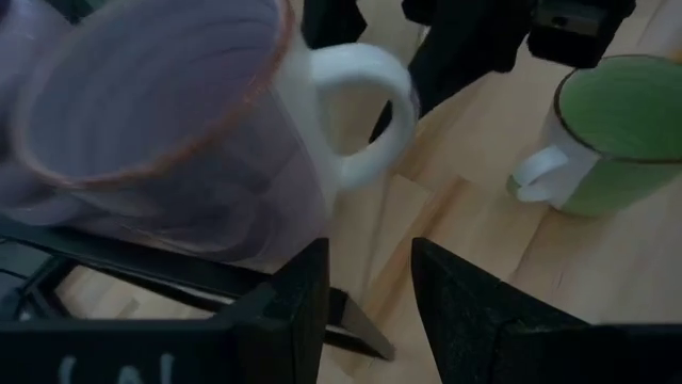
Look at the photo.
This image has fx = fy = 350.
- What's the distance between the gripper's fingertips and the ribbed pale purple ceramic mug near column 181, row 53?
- around 0.095 m
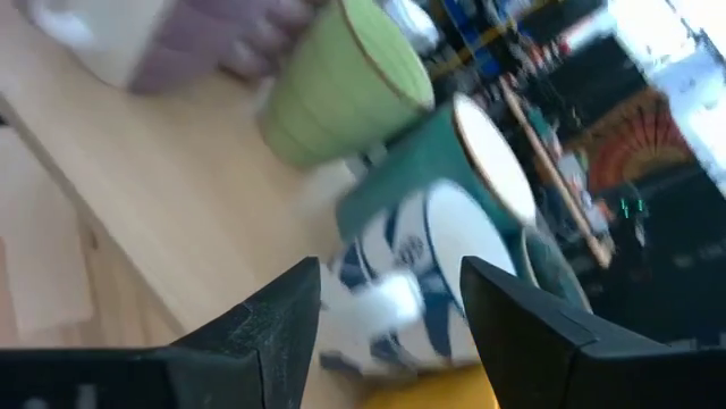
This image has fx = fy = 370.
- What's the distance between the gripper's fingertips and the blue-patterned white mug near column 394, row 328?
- around 0.058 m
